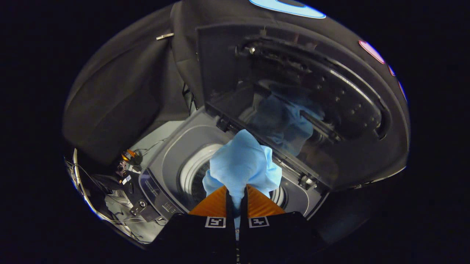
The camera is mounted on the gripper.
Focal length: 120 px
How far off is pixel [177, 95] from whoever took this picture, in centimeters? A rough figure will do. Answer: 90 cm.
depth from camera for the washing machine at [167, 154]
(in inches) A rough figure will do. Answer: 9 in.
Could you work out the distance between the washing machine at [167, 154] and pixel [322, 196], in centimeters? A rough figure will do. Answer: 36 cm.
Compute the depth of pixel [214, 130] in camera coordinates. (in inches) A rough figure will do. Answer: 10 in.
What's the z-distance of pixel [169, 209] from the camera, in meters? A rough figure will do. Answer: 0.16 m.
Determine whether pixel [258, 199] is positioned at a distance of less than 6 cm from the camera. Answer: No.
